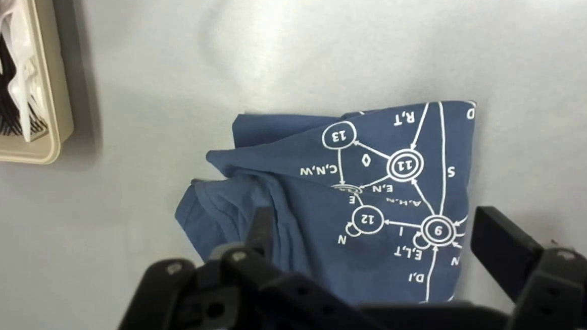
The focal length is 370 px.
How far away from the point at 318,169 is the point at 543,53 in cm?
19.3

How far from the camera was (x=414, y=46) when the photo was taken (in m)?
0.302

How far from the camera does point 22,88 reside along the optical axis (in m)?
0.397

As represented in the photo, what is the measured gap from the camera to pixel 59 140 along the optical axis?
37.9cm

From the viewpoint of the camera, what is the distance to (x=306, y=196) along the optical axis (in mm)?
336

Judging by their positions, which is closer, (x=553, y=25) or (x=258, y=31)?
(x=553, y=25)

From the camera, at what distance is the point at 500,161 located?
1.016ft

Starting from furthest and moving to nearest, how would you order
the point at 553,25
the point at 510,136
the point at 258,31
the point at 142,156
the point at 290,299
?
1. the point at 142,156
2. the point at 258,31
3. the point at 510,136
4. the point at 553,25
5. the point at 290,299

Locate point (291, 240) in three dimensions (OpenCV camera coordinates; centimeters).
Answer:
(-0.2, 7.2, 34.9)

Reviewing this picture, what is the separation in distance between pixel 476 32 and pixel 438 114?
7.2cm

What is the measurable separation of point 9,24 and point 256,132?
0.292 m

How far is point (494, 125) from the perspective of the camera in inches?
11.94

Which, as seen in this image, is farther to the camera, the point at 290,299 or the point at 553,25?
the point at 553,25

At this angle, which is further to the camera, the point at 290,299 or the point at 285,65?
the point at 285,65

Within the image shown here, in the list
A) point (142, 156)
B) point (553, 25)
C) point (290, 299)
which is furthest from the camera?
point (142, 156)

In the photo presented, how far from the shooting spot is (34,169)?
1.503 ft

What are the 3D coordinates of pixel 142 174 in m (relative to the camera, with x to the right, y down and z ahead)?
(-0.169, 0.011, 0.417)

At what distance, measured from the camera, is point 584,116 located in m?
0.284

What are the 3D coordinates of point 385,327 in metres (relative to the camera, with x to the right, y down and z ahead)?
(0.021, 0.037, 0.084)

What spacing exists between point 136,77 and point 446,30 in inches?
11.68

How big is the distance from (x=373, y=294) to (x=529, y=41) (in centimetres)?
24.6

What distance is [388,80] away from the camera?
1.036ft

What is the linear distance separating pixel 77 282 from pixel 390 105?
45.8 centimetres
